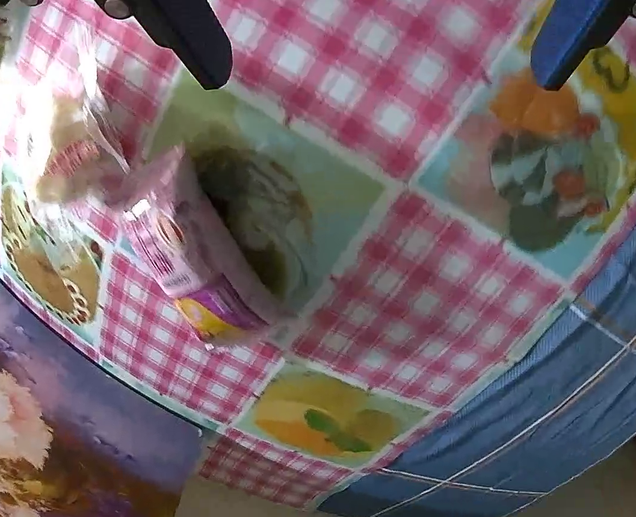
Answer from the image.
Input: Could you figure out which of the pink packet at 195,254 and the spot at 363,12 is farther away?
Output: pink packet at 195,254
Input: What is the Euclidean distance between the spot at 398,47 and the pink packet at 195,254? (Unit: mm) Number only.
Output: 126
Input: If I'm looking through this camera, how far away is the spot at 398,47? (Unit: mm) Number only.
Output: 135
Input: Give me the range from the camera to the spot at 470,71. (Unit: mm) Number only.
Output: 135
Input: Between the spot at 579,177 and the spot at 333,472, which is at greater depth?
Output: spot at 333,472
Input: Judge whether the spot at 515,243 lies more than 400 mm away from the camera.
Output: nope
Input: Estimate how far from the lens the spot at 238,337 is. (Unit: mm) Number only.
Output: 189
